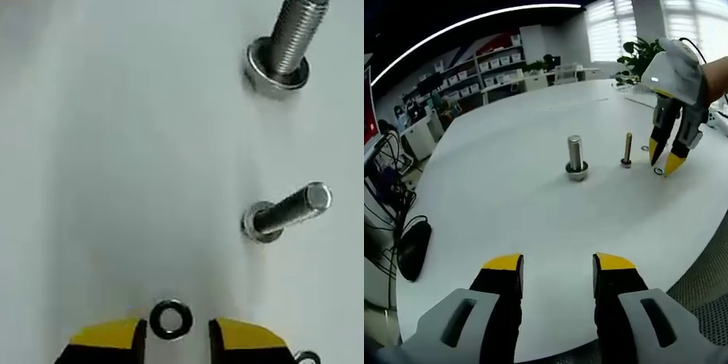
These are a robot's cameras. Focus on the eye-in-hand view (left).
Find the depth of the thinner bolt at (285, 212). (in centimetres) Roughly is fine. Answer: 10 cm
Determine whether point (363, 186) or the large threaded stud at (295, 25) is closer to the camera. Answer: the large threaded stud at (295, 25)
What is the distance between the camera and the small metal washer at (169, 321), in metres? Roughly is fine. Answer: 0.12 m
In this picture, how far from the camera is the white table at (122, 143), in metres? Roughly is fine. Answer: 0.15 m
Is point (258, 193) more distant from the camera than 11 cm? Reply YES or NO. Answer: YES
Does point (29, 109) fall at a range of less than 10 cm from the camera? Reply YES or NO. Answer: NO
